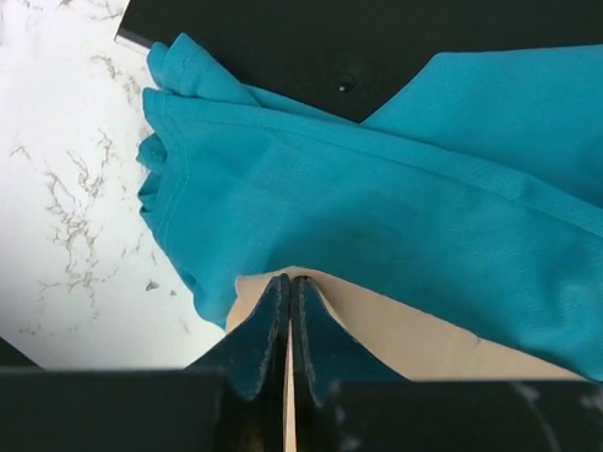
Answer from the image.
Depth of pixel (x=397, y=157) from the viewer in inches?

About 7.0 inches.

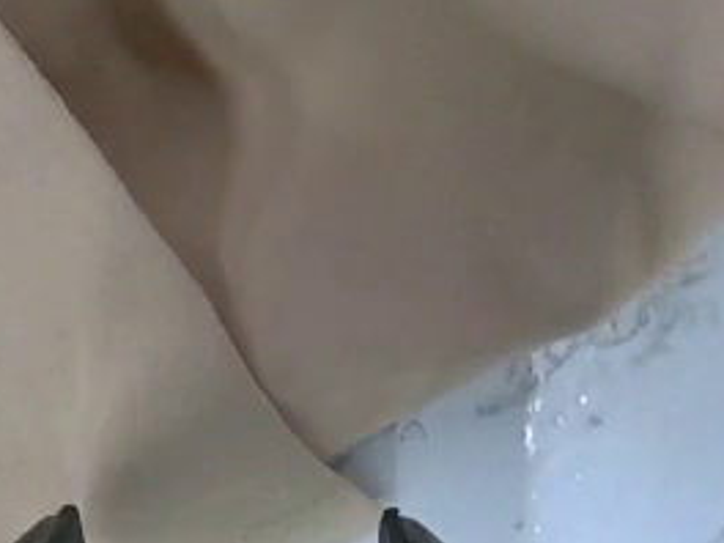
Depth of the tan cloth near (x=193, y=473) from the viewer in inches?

About 6.4 inches.

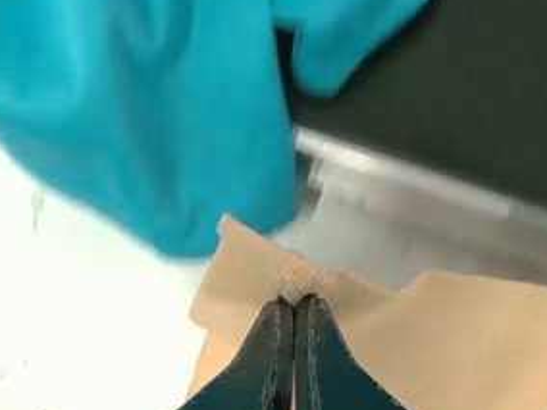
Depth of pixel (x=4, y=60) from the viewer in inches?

About 9.3 inches.

